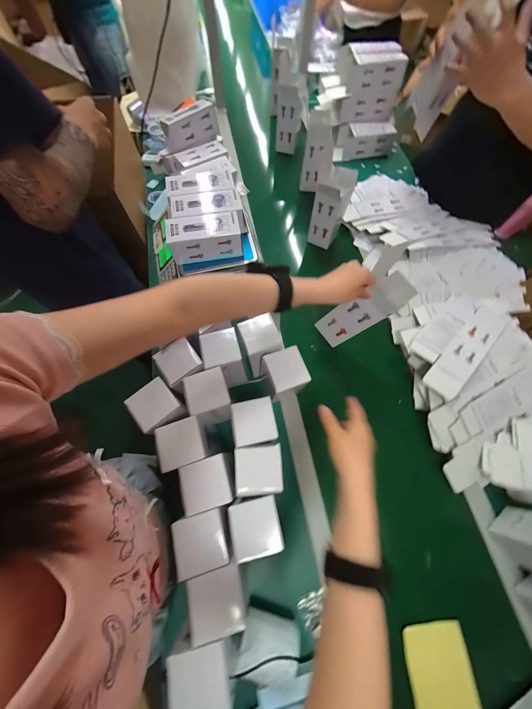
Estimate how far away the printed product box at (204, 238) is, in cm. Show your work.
Edge pixels: (166, 242), (241, 233)
True span ≈ 17.7 cm
Apparent span = sqrt((241 - 166)^2 + (242 - 233)^2) = 76 px
Focal length ≈ 250 px
Depth = focal length * true span / apparent span = 250 * 17.7 / 76 = 58.2 cm
